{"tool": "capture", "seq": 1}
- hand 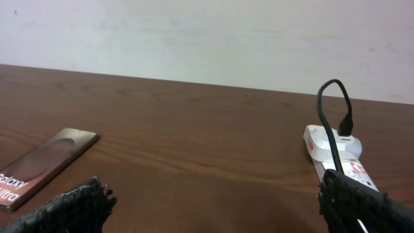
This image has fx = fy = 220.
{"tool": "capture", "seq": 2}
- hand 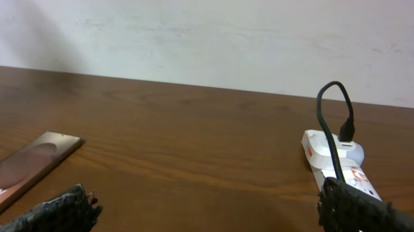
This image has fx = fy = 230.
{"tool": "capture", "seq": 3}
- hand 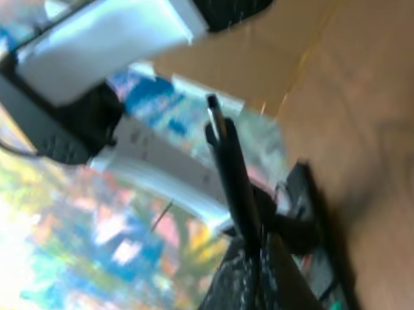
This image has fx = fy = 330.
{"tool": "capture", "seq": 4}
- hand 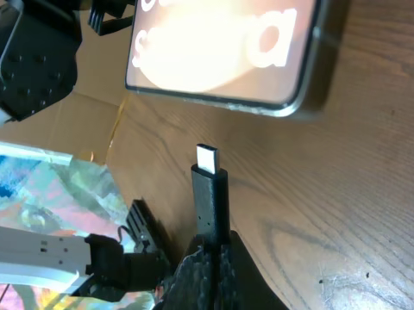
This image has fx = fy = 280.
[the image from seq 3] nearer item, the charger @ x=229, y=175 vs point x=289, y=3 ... charger @ x=229, y=175
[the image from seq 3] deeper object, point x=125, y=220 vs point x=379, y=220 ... point x=125, y=220
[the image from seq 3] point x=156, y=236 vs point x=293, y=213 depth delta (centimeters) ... 76
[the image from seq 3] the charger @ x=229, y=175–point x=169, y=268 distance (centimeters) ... 143
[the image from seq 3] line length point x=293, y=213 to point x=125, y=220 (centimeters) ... 87
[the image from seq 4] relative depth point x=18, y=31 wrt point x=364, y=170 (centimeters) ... -10
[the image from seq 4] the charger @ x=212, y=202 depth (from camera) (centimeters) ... 8
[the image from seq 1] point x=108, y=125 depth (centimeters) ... 43
